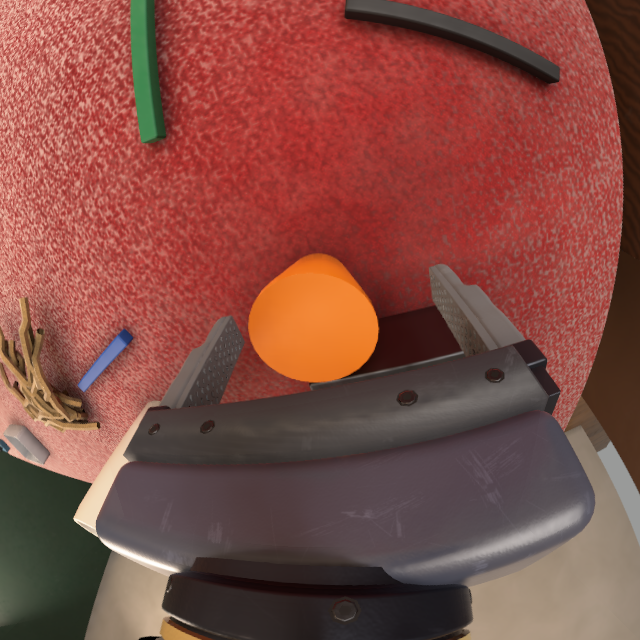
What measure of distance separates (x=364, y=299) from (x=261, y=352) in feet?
0.208

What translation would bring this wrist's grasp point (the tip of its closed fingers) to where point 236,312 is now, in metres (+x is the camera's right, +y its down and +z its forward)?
(-0.071, 0.001, 0.065)

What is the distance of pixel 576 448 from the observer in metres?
1.372

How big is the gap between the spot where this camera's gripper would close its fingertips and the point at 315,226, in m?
0.061

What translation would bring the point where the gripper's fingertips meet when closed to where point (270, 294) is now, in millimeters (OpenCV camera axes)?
(-29, -5, -18)

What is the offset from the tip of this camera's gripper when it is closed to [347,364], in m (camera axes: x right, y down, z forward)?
(0.010, 0.032, 0.003)

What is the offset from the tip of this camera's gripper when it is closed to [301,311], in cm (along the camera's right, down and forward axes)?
(-1.5, 0.3, -1.3)

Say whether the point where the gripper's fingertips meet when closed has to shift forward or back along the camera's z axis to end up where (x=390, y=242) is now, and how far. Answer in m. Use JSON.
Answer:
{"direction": "forward", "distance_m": 0.031}

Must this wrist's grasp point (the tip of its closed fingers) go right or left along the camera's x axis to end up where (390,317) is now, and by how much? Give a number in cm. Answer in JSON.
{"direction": "right", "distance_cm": 4.7}

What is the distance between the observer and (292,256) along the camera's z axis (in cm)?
19.5

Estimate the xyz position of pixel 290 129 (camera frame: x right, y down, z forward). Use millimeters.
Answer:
(-18, -117, 150)

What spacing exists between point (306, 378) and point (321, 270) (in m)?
0.065

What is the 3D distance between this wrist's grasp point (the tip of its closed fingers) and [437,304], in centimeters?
5.7

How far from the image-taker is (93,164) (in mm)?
155

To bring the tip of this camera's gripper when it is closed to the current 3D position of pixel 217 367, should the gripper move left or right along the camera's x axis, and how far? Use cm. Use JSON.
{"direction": "left", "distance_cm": 5.5}

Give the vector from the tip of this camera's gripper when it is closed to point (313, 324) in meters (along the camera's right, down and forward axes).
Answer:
(-0.009, 0.009, -0.010)

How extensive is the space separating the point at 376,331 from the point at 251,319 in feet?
0.212

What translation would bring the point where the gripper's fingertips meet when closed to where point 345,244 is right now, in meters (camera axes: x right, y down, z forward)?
(0.012, -0.043, 0.033)

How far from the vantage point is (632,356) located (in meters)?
0.638

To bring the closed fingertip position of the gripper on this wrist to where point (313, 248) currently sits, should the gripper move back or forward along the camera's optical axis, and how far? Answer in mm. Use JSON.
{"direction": "forward", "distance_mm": 36}
